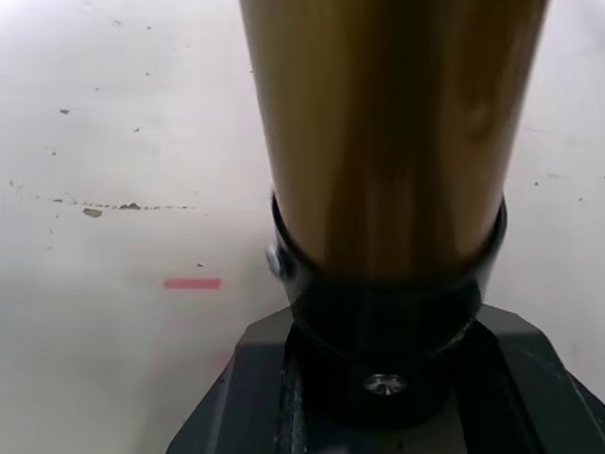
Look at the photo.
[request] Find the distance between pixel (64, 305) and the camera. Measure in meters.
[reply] Around 0.107 meters
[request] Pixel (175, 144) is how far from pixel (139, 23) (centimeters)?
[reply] Around 5.6 centimeters
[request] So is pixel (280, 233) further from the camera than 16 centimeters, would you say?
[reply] No
